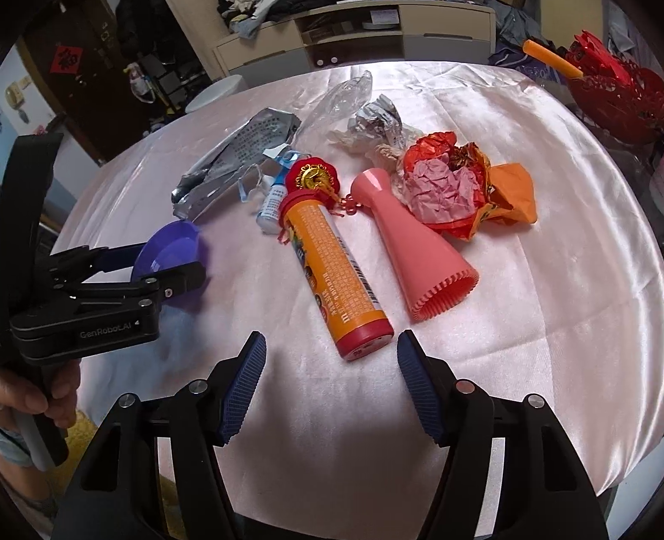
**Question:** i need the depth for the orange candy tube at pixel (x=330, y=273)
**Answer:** roughly 121 mm

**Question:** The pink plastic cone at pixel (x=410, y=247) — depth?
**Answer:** roughly 117 mm

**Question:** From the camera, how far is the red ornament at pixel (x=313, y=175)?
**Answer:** roughly 155 mm

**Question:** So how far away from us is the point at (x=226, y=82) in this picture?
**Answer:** roughly 986 mm

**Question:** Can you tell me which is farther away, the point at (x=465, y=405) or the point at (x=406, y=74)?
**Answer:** the point at (x=406, y=74)

